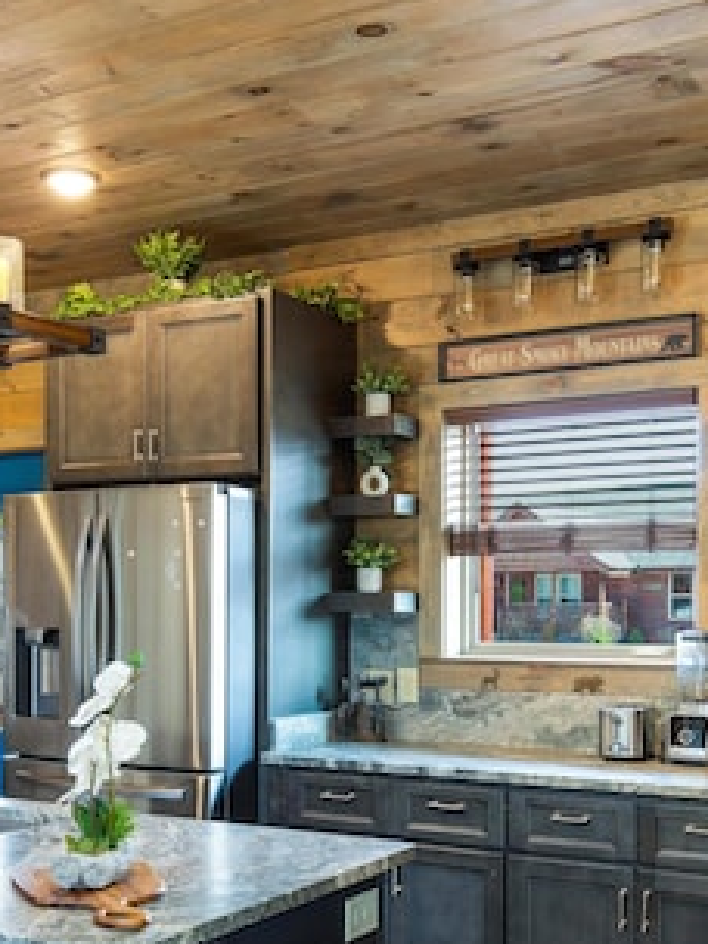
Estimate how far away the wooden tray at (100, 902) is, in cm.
202.9
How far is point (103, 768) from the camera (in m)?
2.121
